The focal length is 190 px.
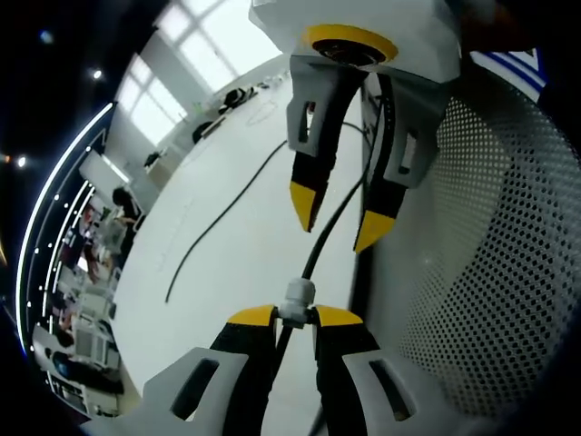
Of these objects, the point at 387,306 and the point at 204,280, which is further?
the point at 204,280

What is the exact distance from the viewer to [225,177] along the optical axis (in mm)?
591

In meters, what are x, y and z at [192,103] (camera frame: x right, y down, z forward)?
(-1.516, -1.735, 2.186)

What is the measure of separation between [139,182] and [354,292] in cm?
158.9

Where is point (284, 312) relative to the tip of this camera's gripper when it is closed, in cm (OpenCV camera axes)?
(-0.9, -0.1, -0.7)

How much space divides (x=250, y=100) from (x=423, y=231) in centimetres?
144.4

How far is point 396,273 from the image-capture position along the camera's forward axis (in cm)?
21.5

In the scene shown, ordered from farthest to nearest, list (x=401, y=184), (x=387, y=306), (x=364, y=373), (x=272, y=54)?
(x=272, y=54), (x=387, y=306), (x=401, y=184), (x=364, y=373)

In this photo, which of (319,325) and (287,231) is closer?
(319,325)

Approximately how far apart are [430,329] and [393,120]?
0.221 meters

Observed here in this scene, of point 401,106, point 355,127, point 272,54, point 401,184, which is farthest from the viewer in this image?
point 272,54

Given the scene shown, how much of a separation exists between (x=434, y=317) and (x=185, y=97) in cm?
327.1

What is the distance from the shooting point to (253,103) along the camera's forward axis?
1088mm

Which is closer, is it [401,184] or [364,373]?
[364,373]

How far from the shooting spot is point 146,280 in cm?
51.9

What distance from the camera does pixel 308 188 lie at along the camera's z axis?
0.417 ft

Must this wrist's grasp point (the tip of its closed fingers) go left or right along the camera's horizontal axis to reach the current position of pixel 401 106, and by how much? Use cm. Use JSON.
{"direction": "right", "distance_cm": 4.7}

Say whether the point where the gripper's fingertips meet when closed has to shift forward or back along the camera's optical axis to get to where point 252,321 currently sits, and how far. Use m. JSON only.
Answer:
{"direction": "back", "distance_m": 0.034}

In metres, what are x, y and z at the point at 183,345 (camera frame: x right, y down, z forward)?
(-0.235, 0.270, 0.296)

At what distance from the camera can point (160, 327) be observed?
0.359 metres

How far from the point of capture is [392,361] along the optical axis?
0.154ft

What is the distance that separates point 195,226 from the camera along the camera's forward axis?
515mm

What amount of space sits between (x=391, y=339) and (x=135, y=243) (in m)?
1.191

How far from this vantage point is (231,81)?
1.961 metres

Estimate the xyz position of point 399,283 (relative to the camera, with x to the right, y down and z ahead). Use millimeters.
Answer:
(133, 81, 206)

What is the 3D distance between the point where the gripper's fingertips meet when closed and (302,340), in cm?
14.8

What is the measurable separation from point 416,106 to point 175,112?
3405 mm
